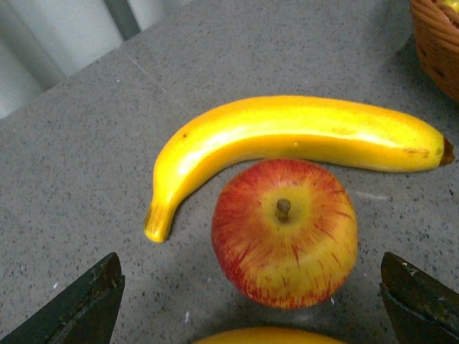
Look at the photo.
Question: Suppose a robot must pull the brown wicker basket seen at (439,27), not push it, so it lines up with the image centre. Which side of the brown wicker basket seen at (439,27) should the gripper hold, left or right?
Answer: Left.

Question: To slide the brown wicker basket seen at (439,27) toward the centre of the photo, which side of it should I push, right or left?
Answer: Right.

